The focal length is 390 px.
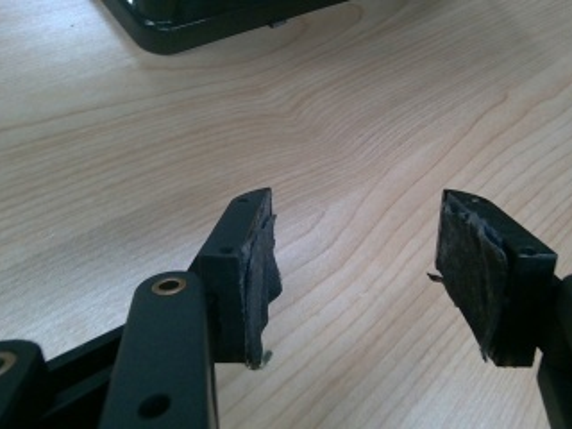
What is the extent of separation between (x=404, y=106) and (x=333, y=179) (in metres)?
0.067

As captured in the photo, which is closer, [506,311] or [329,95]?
[506,311]

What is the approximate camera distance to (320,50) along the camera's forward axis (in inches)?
7.91

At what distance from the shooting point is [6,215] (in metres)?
0.130

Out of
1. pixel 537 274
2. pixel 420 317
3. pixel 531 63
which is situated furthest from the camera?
pixel 531 63

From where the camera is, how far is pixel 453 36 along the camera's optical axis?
24.0 cm

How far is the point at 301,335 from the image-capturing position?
135mm

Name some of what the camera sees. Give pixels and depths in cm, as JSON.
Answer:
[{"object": "wooden table", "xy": [342, 115], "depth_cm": 18.5}]

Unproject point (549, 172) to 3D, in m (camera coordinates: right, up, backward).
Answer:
(0.150, 0.024, -0.207)

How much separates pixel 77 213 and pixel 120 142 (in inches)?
1.25

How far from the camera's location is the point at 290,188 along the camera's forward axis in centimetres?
16.0

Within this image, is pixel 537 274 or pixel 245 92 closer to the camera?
pixel 537 274

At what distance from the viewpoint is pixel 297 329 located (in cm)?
13.6

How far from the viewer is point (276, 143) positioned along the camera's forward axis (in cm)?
16.8

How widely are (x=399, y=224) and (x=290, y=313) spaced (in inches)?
2.50

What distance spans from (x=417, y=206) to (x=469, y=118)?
75 millimetres

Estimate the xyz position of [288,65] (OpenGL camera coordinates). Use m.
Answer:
(0.002, 0.073, -0.191)

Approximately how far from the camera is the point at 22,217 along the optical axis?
0.429ft
